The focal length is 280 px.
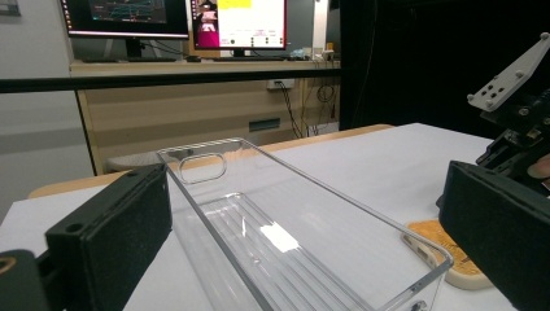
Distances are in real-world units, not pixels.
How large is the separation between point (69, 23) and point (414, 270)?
1800 mm

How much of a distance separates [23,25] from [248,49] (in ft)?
3.700

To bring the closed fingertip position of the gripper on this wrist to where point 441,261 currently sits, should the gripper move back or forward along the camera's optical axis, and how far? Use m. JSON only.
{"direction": "forward", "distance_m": 0.028}

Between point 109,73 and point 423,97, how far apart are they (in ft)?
5.006

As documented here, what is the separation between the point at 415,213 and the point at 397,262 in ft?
0.544

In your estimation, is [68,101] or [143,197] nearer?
[143,197]

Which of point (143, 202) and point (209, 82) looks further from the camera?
point (209, 82)

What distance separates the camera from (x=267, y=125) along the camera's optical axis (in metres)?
1.734

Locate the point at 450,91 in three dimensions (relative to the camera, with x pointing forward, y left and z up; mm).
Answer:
(1339, -837, 307)

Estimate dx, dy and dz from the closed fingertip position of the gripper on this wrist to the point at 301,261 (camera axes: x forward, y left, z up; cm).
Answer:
(13.1, -1.3, -8.5)

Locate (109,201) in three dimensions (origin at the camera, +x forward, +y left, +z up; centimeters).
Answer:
(6.6, 3.9, -1.1)

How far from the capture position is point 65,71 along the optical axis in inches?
43.69

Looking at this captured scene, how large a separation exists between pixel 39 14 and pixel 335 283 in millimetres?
1355

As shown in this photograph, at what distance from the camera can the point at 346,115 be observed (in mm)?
1666

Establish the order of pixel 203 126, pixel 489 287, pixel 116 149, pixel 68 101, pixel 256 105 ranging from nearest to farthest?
pixel 489 287, pixel 68 101, pixel 116 149, pixel 203 126, pixel 256 105

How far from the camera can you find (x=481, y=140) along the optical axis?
22.55 inches

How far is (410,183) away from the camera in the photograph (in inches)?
15.57

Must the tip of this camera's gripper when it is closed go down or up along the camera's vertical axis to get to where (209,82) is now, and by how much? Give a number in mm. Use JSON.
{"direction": "up", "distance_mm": 307}

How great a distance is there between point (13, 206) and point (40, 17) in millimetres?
1050

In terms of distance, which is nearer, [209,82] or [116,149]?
[209,82]

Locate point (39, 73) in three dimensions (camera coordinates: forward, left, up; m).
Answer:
(1.069, 0.906, 0.315)

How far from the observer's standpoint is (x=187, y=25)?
5.480 feet

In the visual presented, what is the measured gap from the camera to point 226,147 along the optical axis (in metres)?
0.321

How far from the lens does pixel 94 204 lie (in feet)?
0.214

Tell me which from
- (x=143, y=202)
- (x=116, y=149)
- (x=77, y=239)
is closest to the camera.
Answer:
(x=77, y=239)

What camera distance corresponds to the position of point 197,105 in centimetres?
146.9

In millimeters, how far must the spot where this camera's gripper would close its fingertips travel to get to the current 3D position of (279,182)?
176
